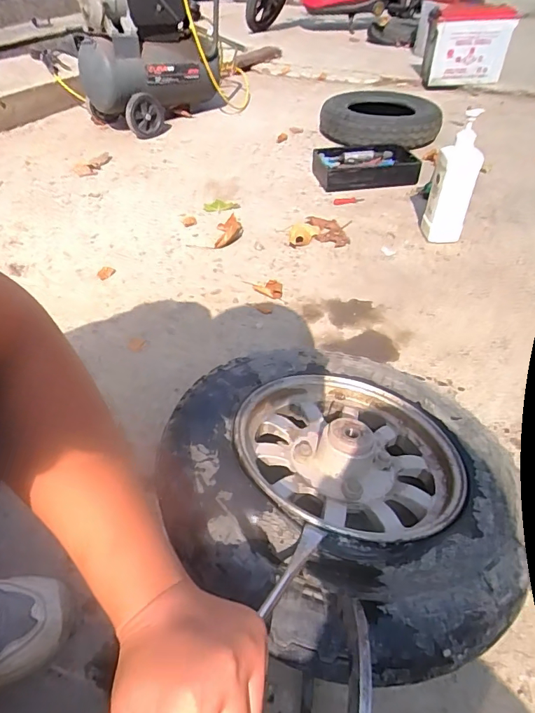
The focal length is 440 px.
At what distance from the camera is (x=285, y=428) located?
577 millimetres

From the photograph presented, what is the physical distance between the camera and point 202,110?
1.829 m

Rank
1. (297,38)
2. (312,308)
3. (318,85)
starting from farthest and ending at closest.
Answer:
(297,38) > (318,85) > (312,308)

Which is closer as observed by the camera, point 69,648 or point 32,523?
point 69,648

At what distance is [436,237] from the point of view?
1.050m

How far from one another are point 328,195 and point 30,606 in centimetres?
115.7

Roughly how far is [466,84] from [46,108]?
172.9cm

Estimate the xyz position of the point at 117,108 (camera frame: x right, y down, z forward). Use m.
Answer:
(-0.553, -0.913, 1.635)

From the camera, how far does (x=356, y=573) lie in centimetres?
41.6

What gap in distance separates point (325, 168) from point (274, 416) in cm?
93.5

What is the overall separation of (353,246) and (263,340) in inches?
14.53

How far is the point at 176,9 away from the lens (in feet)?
4.949

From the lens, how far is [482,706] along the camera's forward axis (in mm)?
447

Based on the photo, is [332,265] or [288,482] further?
[332,265]

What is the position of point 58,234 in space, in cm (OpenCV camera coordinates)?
(-55.3, -32.3, 117.5)

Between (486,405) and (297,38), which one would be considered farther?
(297,38)

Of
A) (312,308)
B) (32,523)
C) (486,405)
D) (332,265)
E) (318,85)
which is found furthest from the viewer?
(318,85)

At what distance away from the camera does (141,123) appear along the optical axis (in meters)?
1.622

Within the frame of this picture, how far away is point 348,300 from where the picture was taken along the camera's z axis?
36.77 inches

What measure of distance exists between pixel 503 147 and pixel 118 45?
1.312 meters

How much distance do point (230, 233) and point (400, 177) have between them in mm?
527

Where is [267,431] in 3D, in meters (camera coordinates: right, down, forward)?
(0.000, 0.096, 0.571)

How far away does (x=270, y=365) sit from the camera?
62.8 centimetres
